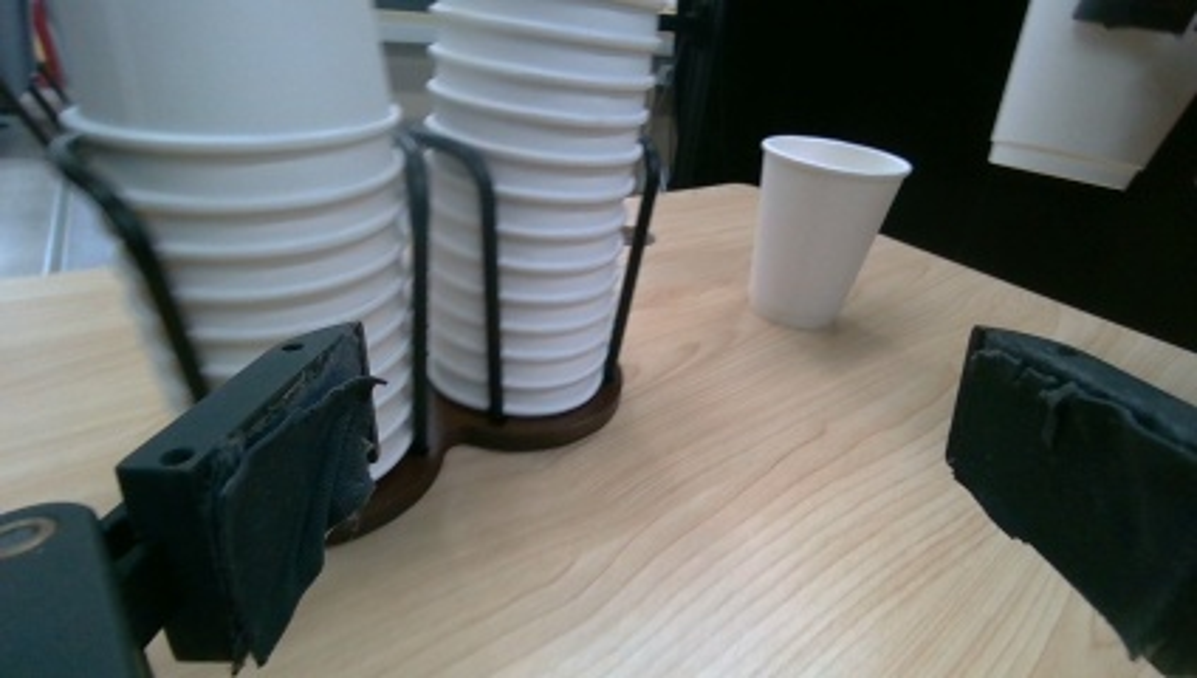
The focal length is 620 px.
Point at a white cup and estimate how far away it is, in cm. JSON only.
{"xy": [828, 179], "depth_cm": 35.0}
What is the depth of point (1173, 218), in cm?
89.6
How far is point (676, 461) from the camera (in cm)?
27.9
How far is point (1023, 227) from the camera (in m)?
1.076
